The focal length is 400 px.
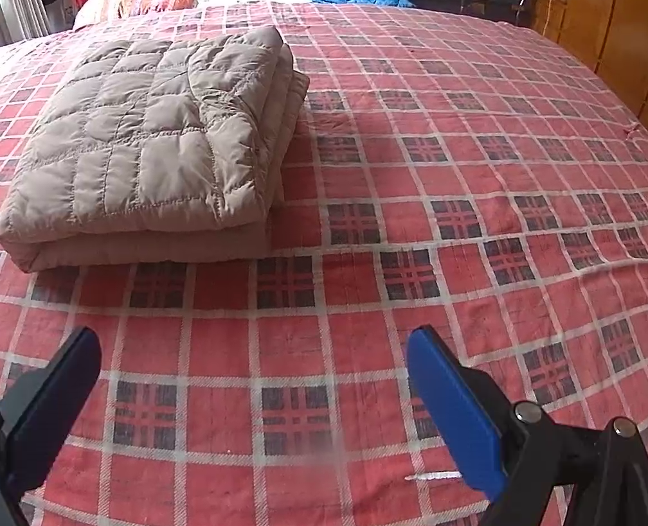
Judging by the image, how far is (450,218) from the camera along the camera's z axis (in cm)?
32.8

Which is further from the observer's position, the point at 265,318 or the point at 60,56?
the point at 60,56

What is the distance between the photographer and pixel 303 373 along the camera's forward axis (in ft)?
0.788

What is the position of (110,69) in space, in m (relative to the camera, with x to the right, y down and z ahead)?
(-0.207, -0.191, 0.313)

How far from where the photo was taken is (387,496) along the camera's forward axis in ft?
0.646

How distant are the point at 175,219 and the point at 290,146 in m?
0.179

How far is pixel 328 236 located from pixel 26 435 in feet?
0.861

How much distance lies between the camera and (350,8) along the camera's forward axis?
689mm

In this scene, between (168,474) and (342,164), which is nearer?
(168,474)

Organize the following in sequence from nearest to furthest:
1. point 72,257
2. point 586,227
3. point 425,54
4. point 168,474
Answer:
point 168,474
point 72,257
point 586,227
point 425,54

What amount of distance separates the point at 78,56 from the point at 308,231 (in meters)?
0.592

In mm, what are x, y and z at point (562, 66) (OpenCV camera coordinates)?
(485, -355, 594)

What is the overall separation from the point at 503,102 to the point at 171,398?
0.515 m

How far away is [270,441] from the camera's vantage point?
21.3 cm

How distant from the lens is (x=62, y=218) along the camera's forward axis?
0.706ft

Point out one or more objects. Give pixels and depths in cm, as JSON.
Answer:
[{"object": "quilted jacket", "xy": [157, 142], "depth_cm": 24.3}]

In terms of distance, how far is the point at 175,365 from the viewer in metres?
0.234

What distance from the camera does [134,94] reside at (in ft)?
0.907
